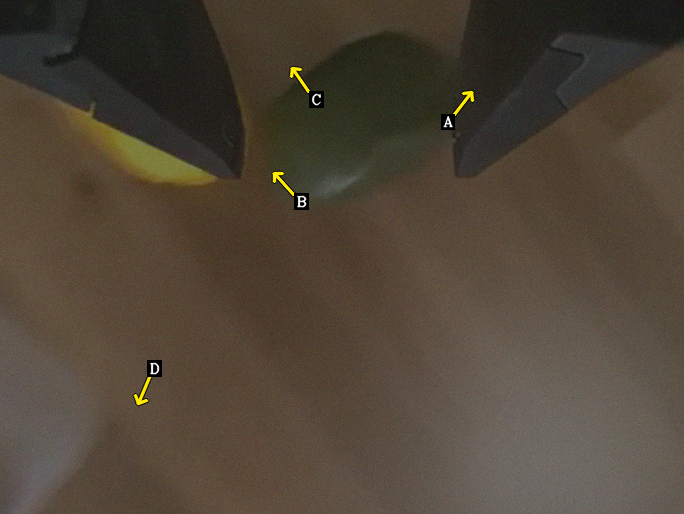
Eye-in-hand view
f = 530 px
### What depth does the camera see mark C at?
Roughly 8.3 in

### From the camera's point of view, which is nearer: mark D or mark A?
Mark A

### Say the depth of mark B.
Roughly 7.4 in

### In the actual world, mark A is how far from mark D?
Roughly 6.9 in

